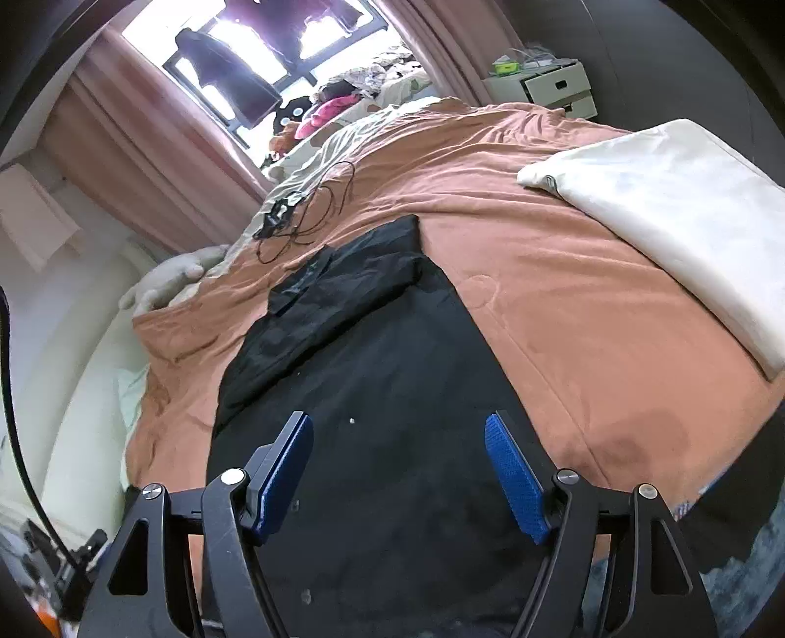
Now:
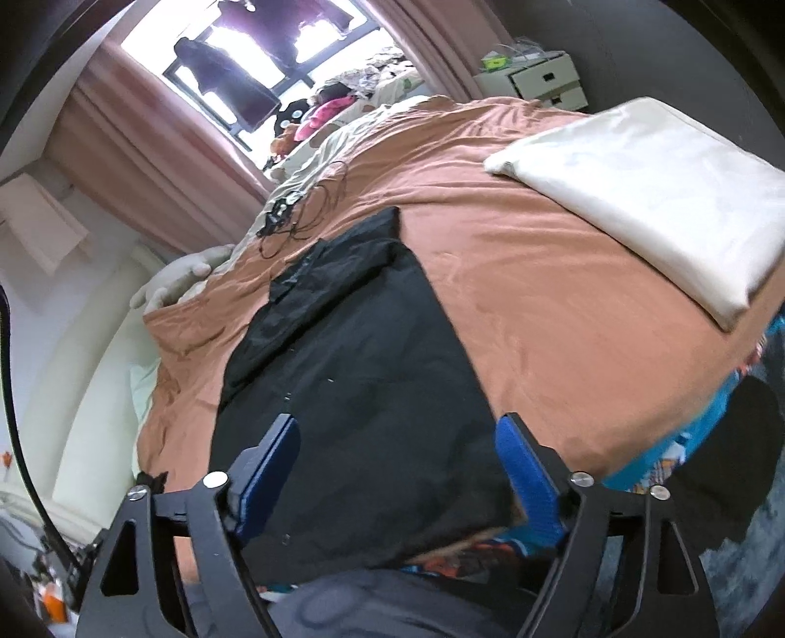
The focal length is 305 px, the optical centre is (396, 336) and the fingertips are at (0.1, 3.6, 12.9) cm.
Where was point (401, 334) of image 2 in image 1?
[437, 371]
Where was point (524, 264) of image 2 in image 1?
[579, 298]
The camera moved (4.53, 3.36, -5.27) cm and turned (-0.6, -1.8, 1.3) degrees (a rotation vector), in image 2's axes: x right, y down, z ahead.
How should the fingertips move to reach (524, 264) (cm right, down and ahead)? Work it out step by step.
Match in image 1: (579, 298)
Lens distortion: too large to triangulate
Depth: about 30.5 cm
Right of the camera: about 13.9 cm
Down from the camera: about -7.8 cm
Offset = (right, down, depth) - fingertips = (13.9, -7.8, 30.5) - (0.1, 3.6, 12.9) = (13.8, -11.4, 17.6) cm
Between the fingers? no
